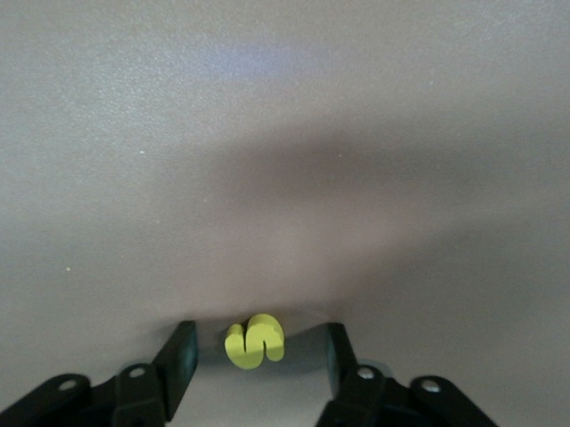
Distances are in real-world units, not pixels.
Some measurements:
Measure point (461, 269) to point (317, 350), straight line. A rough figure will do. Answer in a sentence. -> The distance separating point (461, 269) and point (317, 350) is roughly 7 centimeters.
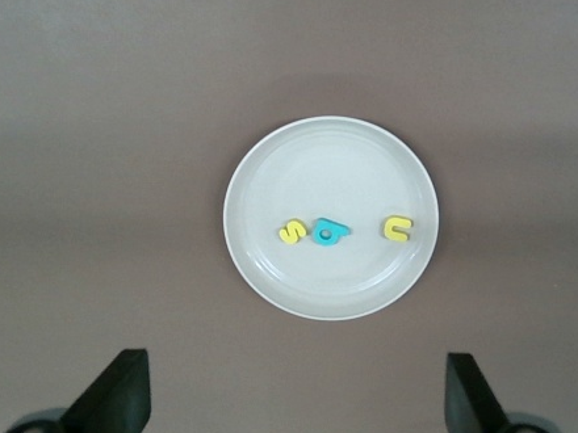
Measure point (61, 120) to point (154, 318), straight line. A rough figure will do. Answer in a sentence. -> The distance separating point (61, 120) and point (154, 318) is roughly 22 centimeters.
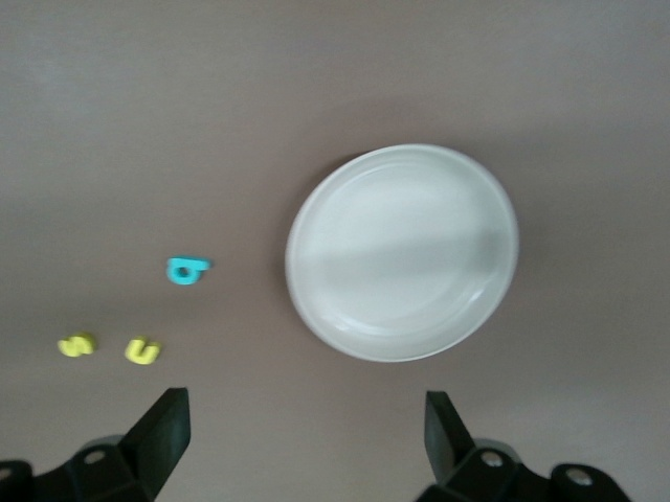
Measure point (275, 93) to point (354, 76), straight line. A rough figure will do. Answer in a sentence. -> The distance separating point (275, 93) and point (354, 76) is roughly 6 centimeters.
